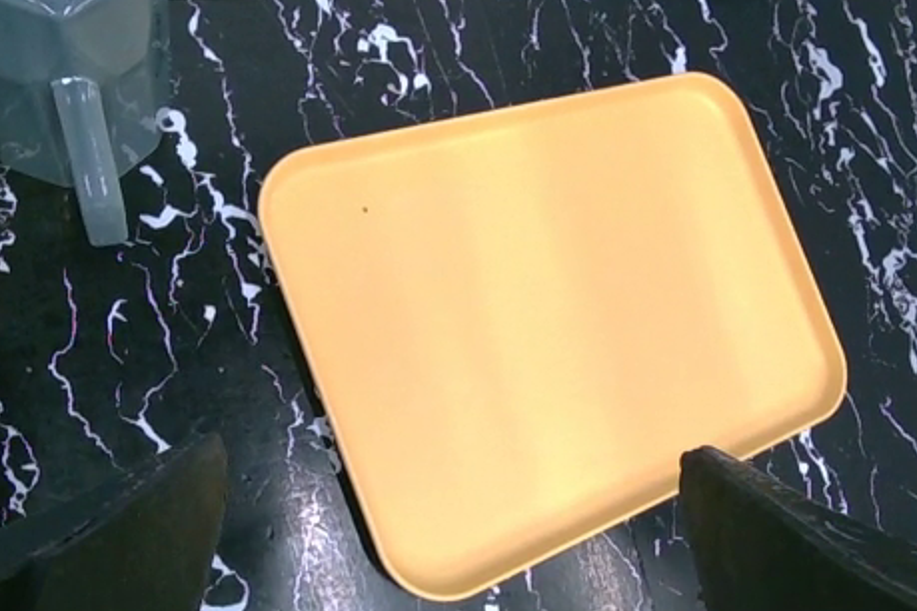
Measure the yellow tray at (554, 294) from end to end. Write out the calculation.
True size ~ 22.2 cm
Edges: (480, 114), (633, 513)
Apparent size = sqrt((633 - 480)**2 + (513 - 114)**2) = 427 px
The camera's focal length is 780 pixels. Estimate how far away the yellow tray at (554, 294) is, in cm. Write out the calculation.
Depth = focal length * true size / apparent size = 780 * 22.2 / 427 = 40.6 cm
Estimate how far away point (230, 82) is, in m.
0.370
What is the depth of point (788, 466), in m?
0.452
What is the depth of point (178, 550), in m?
0.123
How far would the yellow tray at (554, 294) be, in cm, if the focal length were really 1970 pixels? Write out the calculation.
Depth = focal length * true size / apparent size = 1970 * 22.2 / 427 = 102.4 cm
